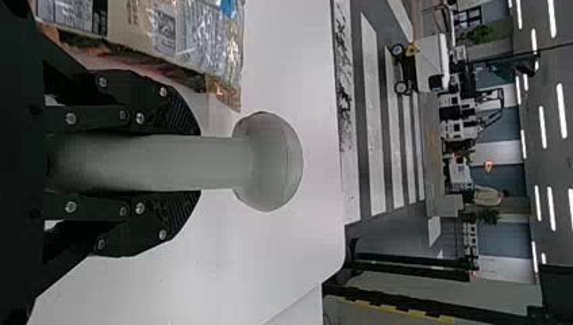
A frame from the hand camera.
> Could you figure out which of the spot at pixel (365, 229) and the spot at pixel (234, 118) is farther away?
The spot at pixel (365, 229)
> Pick the farther one: the spot at pixel (464, 267) or the spot at pixel (526, 115).
The spot at pixel (526, 115)
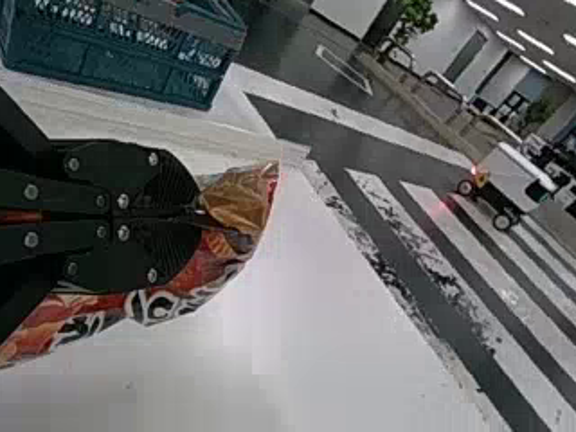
> Could you figure out which of the spot at pixel (432, 236) and the spot at pixel (562, 42) is farther away?
The spot at pixel (562, 42)
> Pick the farther one: the spot at pixel (402, 123) or the spot at pixel (441, 296).
The spot at pixel (402, 123)
